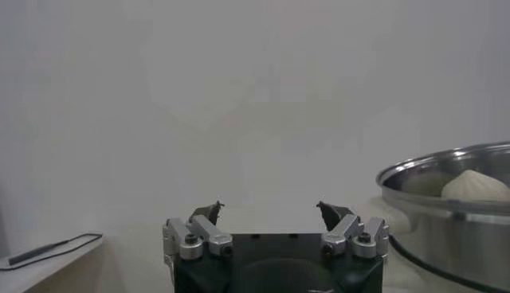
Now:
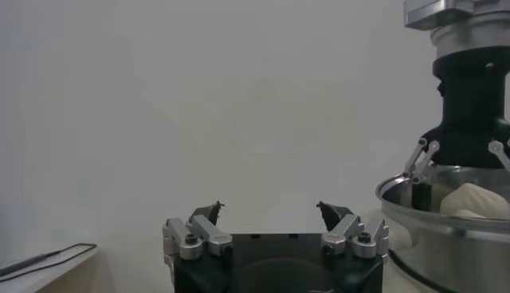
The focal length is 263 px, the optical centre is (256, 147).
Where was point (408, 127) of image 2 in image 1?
[411, 116]
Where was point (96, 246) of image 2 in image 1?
[101, 236]
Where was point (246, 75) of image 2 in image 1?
[247, 64]
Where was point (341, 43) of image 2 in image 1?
[343, 31]
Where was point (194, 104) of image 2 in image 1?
[196, 95]
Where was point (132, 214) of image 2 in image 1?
[136, 204]
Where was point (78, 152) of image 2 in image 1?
[82, 144]
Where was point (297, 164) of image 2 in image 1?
[299, 153]
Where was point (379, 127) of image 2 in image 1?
[382, 116]
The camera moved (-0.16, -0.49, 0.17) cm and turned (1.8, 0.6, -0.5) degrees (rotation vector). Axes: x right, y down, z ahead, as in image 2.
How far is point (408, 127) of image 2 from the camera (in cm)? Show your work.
Same point in image 1: (411, 116)
Lens distortion: small
Without the rotation = (411, 116) rotated by (-1.8, -0.6, 0.5) degrees = (407, 126)
Shift in x = 407 - 408 = -1 px, too small to triangulate
Depth ~ 61.6 cm
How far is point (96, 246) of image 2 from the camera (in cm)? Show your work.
Same point in image 1: (101, 236)
Lens distortion: small
Without the rotation = (101, 236) rotated by (-1.8, -0.6, 0.5) degrees = (95, 245)
Shift in x = 95 - 96 = -1 px, too small to triangulate
Depth ~ 64.4 cm
